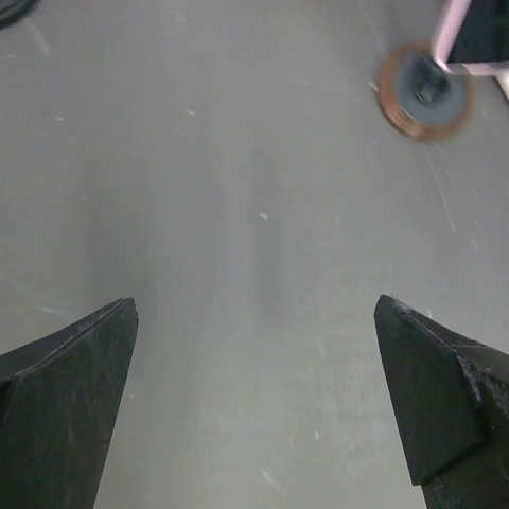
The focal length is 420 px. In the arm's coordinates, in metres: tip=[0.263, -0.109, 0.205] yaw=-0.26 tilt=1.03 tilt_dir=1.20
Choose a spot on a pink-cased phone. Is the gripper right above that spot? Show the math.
Pink-cased phone: pixel (450, 16)
Spot straight below the gripper: (216, 313)
Offset right in the image ≈ 0.149 m
Offset up in the image ≈ 0.198 m
Image right, in the arm's axes = (cos(yaw), sin(yaw)) = (cos(-0.26), sin(-0.26)) = (0.966, -0.257)
Image up, in the arm's axes = (-sin(yaw), cos(yaw)) = (0.257, 0.966)
Move = offset right × image right + offset up × image up = 0.149 × (0.966, -0.257) + 0.198 × (0.257, 0.966) = (0.195, 0.153) m
Target = tip + move = (0.263, -0.109) + (0.195, 0.153) = (0.458, 0.044) m
Length of the move = √(0.195² + 0.153²) = 0.248 m
Lined up (within 0.02 m)? 0.248 ≥ 0.02, so no
